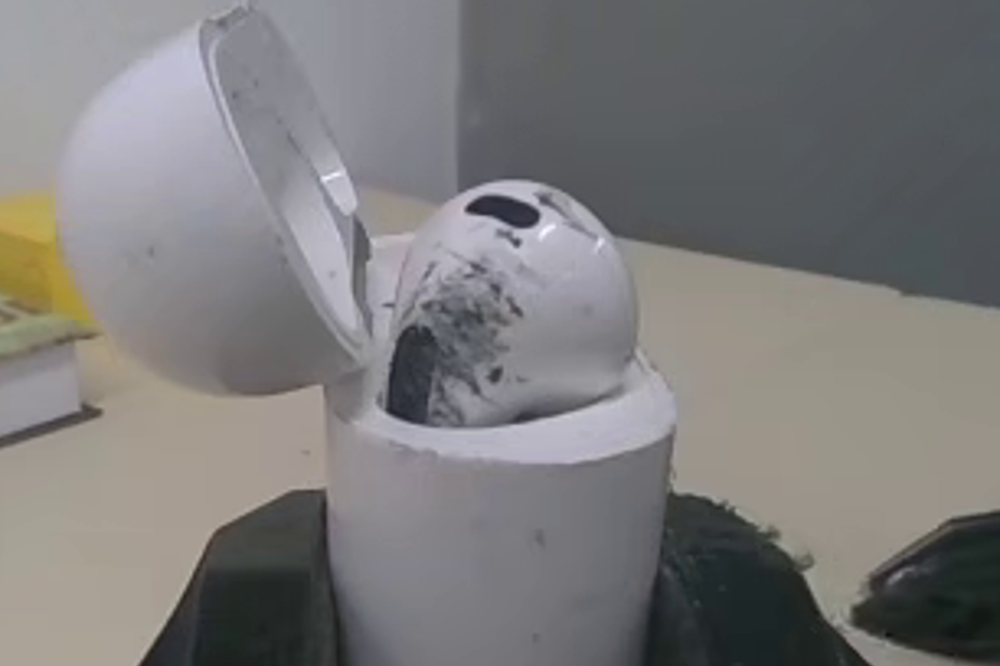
Operator: To grasp the lid near <214, 243>, what opening width is needed?
(A) 17 millimetres (B) 29 millimetres
Robot: A
Operator: Measure the width of the earbud near <517, 301> from the image. In millimetres, please.
Robot: 14 millimetres
Operator: From the camera, how far is the lid near <214, 243>?
(A) 227 millimetres (B) 65 millimetres (C) 121 millimetres
Robot: B
Operator: what depth is the earbud near <517, 301> at
(A) 47 millimetres (B) 72 millimetres (C) 31 millimetres (D) 109 millimetres
Robot: B
